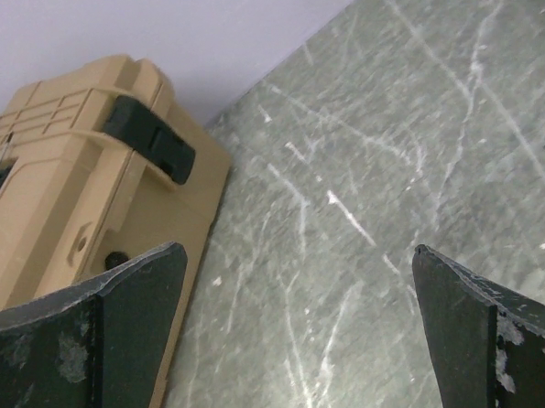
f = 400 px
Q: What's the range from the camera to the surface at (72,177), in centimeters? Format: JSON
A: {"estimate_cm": 38.4}
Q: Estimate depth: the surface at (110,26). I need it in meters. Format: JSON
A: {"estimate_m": 0.541}
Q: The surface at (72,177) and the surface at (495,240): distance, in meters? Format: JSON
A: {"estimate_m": 0.397}
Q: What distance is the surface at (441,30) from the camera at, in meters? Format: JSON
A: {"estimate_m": 0.503}
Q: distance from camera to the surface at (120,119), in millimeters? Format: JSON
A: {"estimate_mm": 405}
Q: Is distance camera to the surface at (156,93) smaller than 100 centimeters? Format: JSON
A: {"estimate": true}
